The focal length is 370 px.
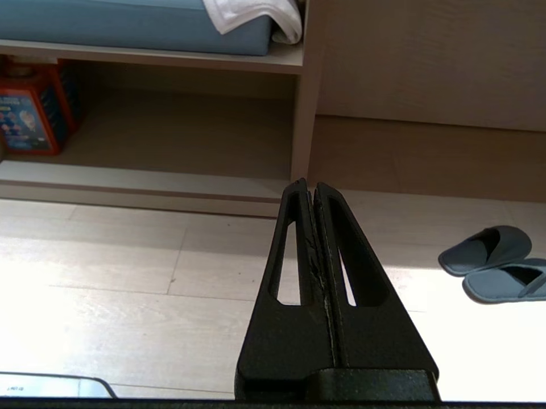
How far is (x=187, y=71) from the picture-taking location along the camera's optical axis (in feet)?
3.96

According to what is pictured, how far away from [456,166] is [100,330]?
1087mm

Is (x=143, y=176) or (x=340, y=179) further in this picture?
(x=340, y=179)

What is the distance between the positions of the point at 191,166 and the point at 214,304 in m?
0.39

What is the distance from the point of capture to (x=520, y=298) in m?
0.83

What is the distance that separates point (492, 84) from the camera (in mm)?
1199

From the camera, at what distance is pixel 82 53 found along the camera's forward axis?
0.70 metres

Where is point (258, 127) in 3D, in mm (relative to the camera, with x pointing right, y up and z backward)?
(-44, 236, -1128)

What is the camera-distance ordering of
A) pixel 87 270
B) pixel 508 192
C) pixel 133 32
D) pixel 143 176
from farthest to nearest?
pixel 508 192 > pixel 143 176 > pixel 87 270 > pixel 133 32

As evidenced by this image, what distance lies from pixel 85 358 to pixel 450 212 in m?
0.95

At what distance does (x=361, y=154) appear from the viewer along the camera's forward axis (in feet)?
3.87

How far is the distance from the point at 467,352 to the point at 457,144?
73.5 centimetres

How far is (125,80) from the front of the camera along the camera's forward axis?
123.8 cm

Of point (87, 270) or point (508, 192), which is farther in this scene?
point (508, 192)

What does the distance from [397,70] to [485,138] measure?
1.320 ft

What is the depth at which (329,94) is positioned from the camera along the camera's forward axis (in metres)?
1.27

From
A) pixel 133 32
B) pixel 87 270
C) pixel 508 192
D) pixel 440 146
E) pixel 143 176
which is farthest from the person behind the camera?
pixel 440 146

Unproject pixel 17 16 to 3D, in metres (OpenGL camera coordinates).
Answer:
(-0.463, 0.342, -0.674)

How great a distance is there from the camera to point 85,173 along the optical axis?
972mm

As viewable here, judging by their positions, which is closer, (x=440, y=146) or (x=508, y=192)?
(x=508, y=192)

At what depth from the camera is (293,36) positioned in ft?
2.37

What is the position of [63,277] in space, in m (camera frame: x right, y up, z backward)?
(-0.476, -0.167, -0.845)

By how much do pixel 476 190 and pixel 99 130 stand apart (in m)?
1.14
